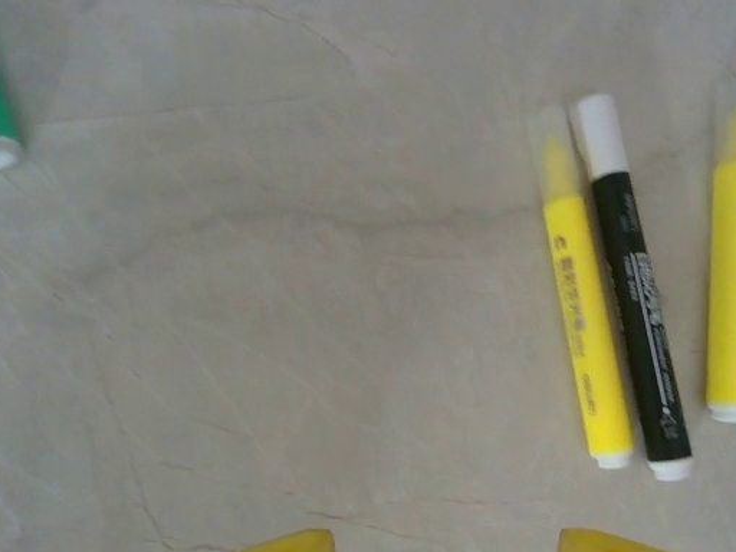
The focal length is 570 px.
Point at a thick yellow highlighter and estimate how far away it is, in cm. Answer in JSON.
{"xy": [595, 365], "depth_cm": 19.9}
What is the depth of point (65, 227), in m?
0.20
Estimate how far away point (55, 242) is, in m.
0.20
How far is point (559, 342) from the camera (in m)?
0.21
